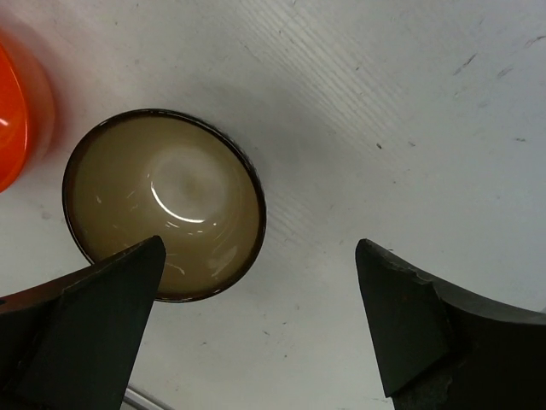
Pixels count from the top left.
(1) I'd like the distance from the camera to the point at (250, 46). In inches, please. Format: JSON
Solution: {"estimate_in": 8.0}
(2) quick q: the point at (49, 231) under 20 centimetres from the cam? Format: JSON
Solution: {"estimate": false}
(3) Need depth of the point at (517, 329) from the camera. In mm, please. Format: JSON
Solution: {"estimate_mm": 53}
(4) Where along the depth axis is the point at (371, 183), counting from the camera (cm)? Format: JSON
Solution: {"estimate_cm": 23.1}
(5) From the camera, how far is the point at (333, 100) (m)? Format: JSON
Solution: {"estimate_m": 0.213}
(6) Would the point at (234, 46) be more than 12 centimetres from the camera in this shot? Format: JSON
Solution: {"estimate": true}
